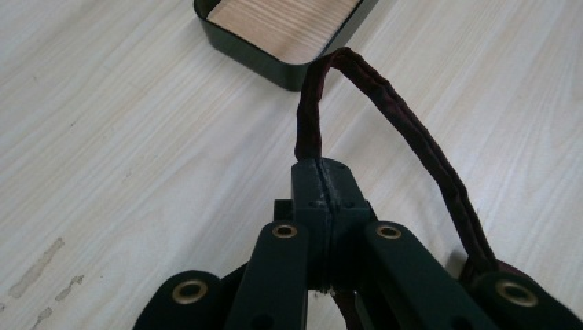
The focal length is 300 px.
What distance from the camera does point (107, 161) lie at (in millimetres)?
196

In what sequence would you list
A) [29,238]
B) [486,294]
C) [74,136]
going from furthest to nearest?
[74,136], [29,238], [486,294]

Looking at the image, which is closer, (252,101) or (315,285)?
(315,285)

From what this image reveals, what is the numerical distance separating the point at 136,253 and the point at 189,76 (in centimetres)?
12.5

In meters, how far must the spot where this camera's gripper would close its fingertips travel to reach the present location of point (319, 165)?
0.007

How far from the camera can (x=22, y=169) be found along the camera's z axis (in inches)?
7.66

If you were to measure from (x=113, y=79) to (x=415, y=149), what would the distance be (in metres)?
0.217

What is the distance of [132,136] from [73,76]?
0.233ft

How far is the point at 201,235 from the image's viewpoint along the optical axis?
0.180m

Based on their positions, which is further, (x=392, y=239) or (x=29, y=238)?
(x=29, y=238)

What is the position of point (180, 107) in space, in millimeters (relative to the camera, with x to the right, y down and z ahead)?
(-76, -39, 207)

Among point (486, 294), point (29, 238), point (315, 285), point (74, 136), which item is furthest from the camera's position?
point (74, 136)

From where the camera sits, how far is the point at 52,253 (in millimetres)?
178

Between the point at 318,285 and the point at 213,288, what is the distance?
36 millimetres

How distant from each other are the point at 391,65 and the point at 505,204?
0.392ft

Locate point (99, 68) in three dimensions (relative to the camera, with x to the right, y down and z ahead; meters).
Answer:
(-0.141, -0.071, 0.218)

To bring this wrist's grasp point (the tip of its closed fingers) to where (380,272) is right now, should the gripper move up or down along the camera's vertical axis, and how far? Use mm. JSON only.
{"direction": "down", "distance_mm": 17}

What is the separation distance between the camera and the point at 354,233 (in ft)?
0.268

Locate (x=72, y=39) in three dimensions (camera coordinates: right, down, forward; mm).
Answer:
(-168, -96, 227)

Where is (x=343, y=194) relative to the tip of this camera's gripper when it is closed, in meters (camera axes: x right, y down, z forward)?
(0.005, 0.002, -0.024)

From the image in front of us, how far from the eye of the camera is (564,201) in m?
0.185

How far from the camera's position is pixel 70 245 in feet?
0.589

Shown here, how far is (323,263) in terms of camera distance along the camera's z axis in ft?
0.271

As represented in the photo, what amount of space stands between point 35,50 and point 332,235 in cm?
27.1

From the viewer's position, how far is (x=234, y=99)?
0.686 ft

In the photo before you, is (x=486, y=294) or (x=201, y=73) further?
(x=201, y=73)

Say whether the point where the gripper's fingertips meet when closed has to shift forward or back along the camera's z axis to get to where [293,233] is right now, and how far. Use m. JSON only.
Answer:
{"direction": "back", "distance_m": 0.039}
